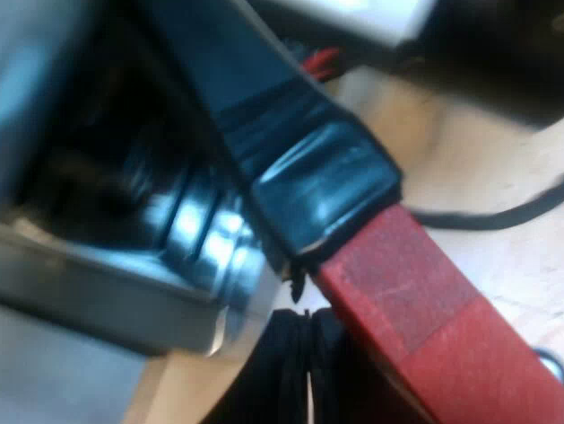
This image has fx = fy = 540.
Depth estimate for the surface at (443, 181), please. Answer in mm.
299 millimetres

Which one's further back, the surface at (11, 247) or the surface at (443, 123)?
the surface at (443, 123)

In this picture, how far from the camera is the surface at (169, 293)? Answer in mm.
224 millimetres

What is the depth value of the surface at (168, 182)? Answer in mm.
234 millimetres

